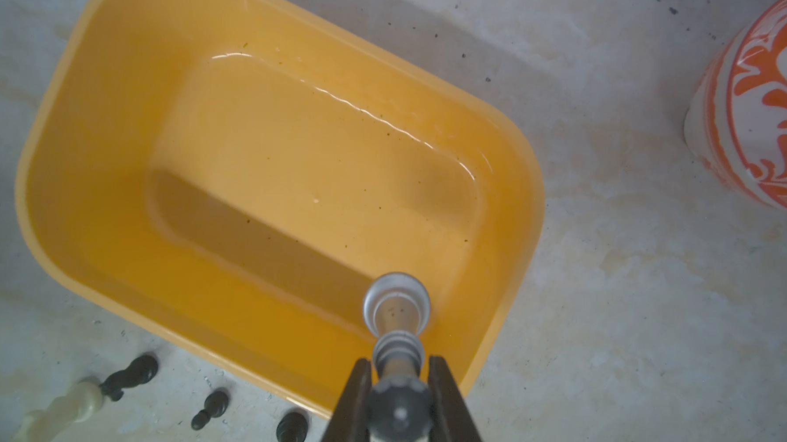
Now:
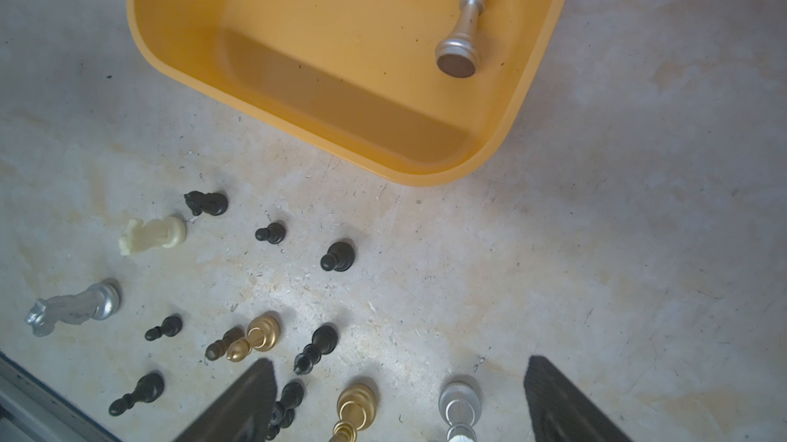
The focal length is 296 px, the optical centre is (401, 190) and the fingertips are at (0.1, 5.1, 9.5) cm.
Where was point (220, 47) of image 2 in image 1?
[149, 192]
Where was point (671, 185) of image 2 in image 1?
[612, 365]
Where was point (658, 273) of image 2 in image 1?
out of view
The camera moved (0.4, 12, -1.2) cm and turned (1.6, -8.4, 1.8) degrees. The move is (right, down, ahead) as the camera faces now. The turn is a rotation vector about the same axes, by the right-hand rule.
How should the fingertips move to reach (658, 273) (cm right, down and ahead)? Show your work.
Same point in image 1: out of view, so can't triangulate
Depth ≈ 19.5 cm
Right of the camera ≈ 17.0 cm
Down from the camera ≈ 5.1 cm
Offset = (right, down, depth) − fingertips = (17.0, 5.1, 19.5) − (0.1, 5.1, 9.5) = (16.9, 0.0, 10.0) cm
Between the fingers? no
